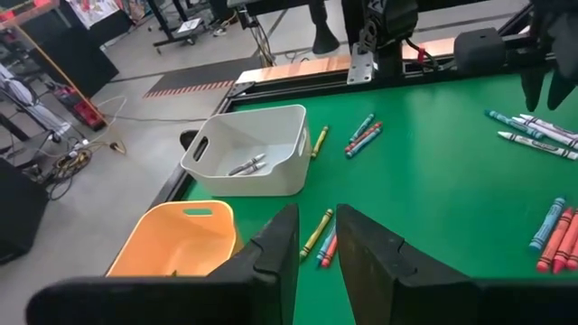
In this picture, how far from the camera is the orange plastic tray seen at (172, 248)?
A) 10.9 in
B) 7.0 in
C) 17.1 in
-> C
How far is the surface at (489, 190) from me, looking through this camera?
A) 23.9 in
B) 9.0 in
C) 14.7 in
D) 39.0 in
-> C
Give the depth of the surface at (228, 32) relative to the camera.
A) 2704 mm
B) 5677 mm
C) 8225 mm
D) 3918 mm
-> D
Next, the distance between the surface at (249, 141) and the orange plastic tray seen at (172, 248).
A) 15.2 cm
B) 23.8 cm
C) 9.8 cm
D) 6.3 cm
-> B
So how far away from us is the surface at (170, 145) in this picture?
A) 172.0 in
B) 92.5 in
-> B
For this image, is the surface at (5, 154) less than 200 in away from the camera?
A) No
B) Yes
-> B
